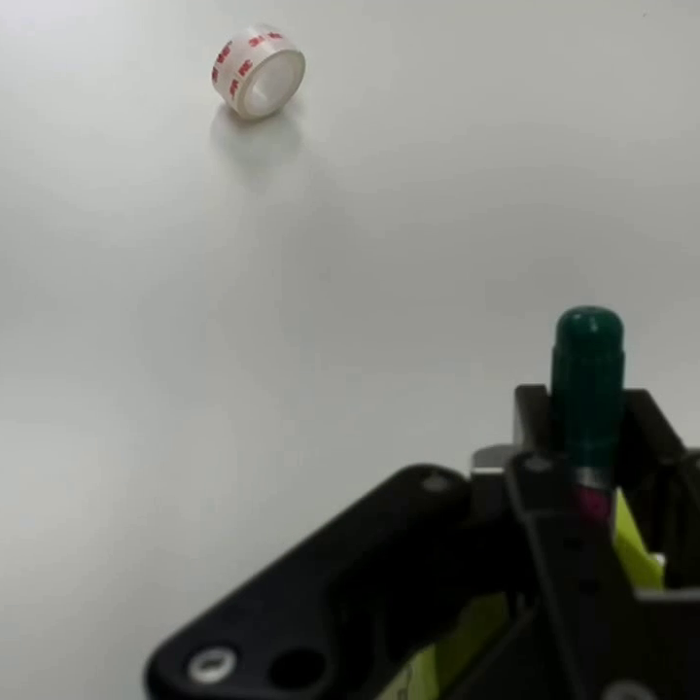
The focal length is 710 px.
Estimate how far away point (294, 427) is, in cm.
29.6
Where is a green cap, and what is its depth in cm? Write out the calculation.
Pixel: (586, 363)
Endpoints: (583, 481), (589, 307)
Apparent size = √((589 - 583)² + (481 - 307)²) = 174 px
Real size ≈ 3.9 cm
Depth = focal length · real size / apparent size = 710 · 3.9 / 174 = 15.9 cm
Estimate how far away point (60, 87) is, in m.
0.333
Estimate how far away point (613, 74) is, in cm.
53.5
